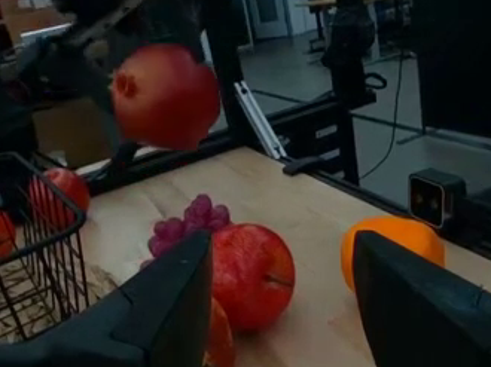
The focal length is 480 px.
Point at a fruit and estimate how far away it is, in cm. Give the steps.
Pixel: (255, 274)
Edge pixels: (252, 224), (255, 330)
Size in the image = sqrt((255 - 252)**2 + (330 - 224)**2) = 106 px
Actual size ~ 8.0 cm
Distance = focal length * actual size / size in the image = 480 * 8.0 / 106 = 36.2 cm
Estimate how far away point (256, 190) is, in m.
0.652
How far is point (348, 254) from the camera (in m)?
0.394
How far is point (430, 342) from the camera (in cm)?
7.3
